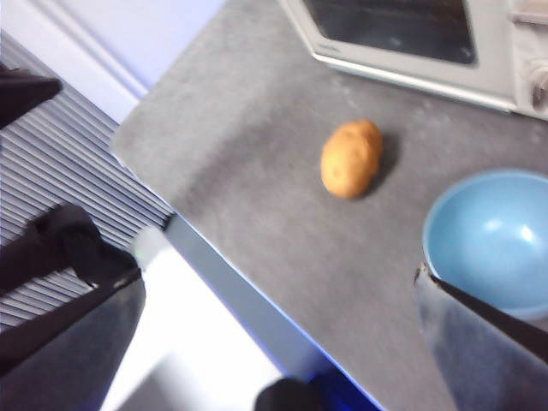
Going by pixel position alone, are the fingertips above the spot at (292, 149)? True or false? False.
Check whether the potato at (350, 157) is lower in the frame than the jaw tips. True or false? False.
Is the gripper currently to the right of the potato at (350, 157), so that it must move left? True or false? False.
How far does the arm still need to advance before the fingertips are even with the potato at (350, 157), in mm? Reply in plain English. The remaining forward travel before the fingers are even with the potato at (350, 157) is 299 millimeters.
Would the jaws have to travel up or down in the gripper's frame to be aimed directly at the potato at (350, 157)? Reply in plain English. For pointing at the potato at (350, 157), the required vertical shift in the end effector's frame is down.
